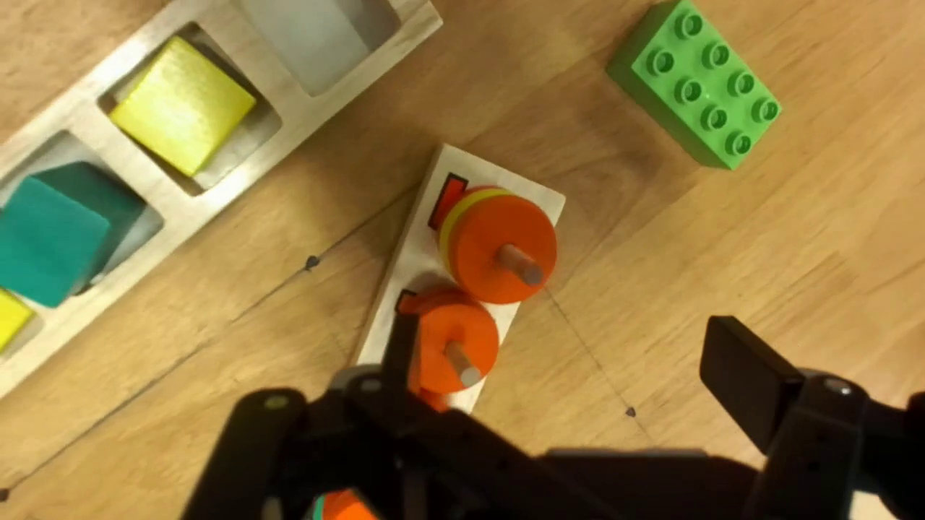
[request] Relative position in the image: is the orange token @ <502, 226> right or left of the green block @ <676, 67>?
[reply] left
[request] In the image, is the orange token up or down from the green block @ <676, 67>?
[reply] down
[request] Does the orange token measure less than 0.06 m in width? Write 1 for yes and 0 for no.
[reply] 1
